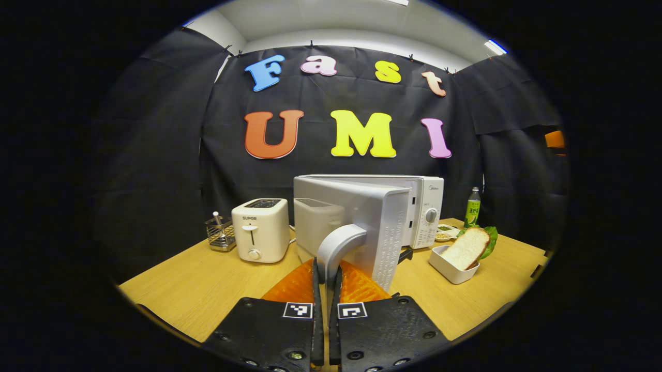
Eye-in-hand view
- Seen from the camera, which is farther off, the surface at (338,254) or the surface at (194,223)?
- Between the surface at (338,254) and the surface at (194,223), the greater distance from the camera belongs to the surface at (194,223).
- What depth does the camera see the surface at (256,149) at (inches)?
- From the viewpoint of this photo, the surface at (256,149) is 30.1in away.
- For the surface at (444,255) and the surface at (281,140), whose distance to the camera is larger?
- Between the surface at (444,255) and the surface at (281,140), the more distant from the lens is the surface at (281,140).
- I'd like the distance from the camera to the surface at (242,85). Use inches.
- In this image, the depth of the surface at (242,85) is roughly 28.6in.
